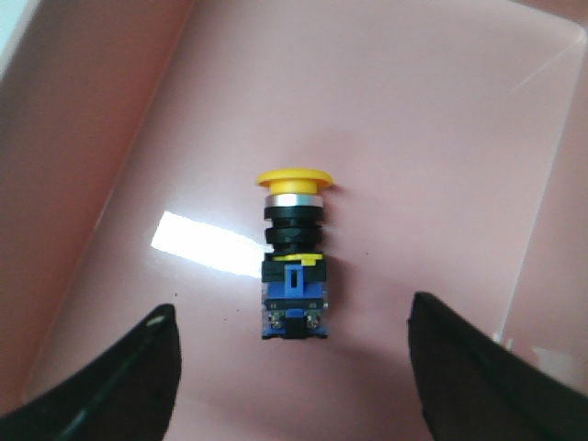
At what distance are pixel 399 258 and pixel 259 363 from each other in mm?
91

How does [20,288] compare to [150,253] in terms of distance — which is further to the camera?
[150,253]

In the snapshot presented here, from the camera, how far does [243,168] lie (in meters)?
0.247

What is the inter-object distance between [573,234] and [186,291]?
18.9cm

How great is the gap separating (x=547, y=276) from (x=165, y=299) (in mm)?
189

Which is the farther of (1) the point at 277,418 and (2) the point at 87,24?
(1) the point at 277,418

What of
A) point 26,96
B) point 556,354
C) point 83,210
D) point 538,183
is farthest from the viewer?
point 538,183

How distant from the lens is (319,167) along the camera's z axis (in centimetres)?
24.8

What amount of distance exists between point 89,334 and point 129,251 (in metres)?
0.046

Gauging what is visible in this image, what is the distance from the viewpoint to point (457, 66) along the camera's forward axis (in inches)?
10.12

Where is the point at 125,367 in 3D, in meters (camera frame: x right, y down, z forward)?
(-0.030, 0.029, 0.083)

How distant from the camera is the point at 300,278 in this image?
8.13 inches

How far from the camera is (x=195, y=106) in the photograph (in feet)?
0.826

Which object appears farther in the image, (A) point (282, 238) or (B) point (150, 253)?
(B) point (150, 253)

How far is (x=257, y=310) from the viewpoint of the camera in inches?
9.33

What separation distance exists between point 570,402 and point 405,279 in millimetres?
173

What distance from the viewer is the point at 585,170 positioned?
0.716 ft

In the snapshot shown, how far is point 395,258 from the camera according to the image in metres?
0.241

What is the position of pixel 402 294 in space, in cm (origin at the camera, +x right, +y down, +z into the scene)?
(5.9, 4.4, 23.9)

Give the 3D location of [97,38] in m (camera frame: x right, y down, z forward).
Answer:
(-0.080, -0.071, 0.189)

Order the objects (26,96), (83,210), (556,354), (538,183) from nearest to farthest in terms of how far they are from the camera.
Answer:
(26,96)
(556,354)
(83,210)
(538,183)

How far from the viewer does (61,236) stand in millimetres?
213

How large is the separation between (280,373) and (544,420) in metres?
0.182
